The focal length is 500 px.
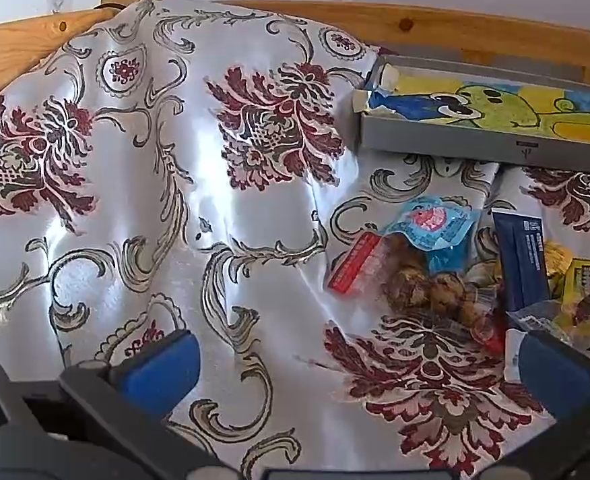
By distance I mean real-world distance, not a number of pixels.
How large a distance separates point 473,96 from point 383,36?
15.4 cm

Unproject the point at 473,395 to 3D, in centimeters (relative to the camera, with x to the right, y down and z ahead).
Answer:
(9.2, 8.3, 24.2)

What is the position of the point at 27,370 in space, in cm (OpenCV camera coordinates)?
(-14.2, 6.9, 23.0)

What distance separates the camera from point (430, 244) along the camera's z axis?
1.206ft

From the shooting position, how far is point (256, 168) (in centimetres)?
45.5

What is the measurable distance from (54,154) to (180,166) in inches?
4.65

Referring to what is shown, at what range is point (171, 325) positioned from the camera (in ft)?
1.00

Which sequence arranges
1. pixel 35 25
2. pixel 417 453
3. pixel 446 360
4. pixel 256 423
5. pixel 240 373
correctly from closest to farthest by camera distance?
pixel 417 453 < pixel 256 423 < pixel 240 373 < pixel 446 360 < pixel 35 25

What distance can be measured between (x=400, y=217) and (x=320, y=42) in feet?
0.92

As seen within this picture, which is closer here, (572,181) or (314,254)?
(314,254)

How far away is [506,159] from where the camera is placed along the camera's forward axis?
0.46 metres

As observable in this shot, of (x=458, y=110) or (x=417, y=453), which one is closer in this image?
(x=417, y=453)

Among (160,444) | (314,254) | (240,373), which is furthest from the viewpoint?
(314,254)

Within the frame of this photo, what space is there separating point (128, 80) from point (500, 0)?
548 millimetres

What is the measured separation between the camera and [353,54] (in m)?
0.58

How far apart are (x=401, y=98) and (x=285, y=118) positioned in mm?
196

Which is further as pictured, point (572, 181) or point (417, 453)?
point (572, 181)

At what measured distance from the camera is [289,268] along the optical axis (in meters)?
0.38

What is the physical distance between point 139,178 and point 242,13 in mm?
272

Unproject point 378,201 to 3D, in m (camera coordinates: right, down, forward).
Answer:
(0.080, -0.037, 0.472)

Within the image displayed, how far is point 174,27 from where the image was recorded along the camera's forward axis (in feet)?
1.70

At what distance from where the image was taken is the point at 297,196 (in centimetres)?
43.3

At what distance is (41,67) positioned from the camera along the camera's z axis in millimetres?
457
